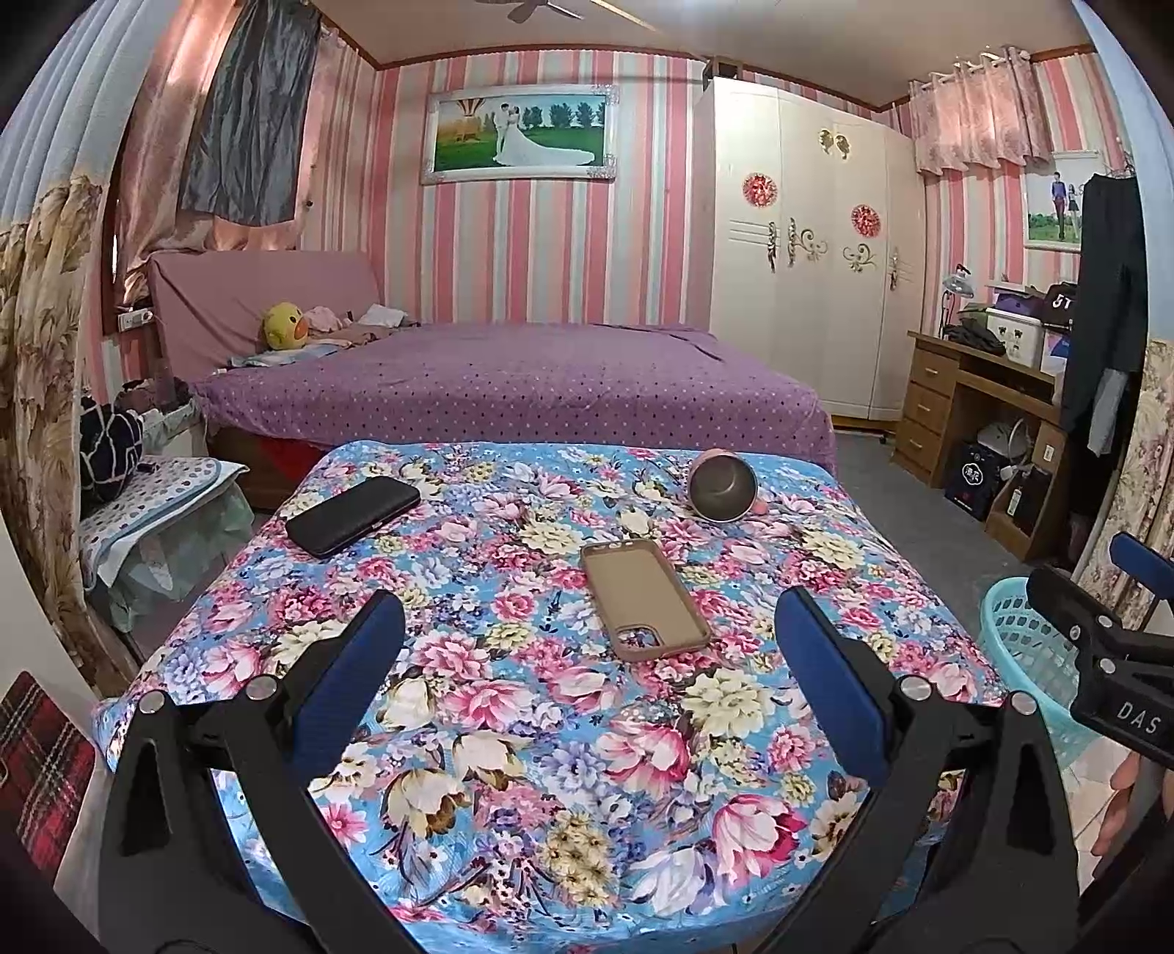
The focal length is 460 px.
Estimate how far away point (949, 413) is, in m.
1.657
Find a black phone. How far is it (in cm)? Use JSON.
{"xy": [332, 525], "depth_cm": 41.6}
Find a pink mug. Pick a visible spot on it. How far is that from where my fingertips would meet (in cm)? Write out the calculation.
Where the fingertips would meet: at (585, 585), depth ≈ 13.1 cm
Pink mug: at (723, 485), depth ≈ 48.8 cm
Ahead = object depth - fingertip depth = 48.8 - 13.1 = 35.7 cm
Right of the fingertips ≈ 15.2 cm
Down from the fingertips ≈ -1.5 cm
Total distance = √(ahead² + right² + down²) = √(35.7² + 15.2² + (-1.5)²) = 38.8 cm
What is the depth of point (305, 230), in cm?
198.0
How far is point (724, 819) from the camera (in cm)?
18.2
